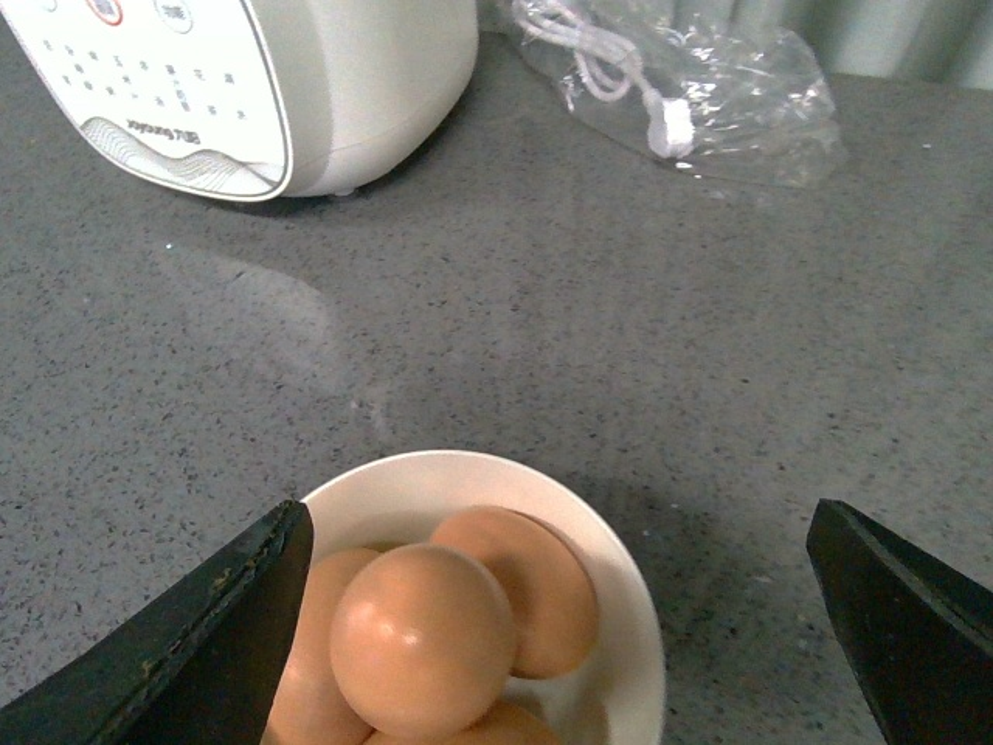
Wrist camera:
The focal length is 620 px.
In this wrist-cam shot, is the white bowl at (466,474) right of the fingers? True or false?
false
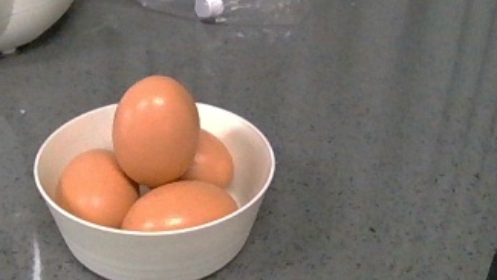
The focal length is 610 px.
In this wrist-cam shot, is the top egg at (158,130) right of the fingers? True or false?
false
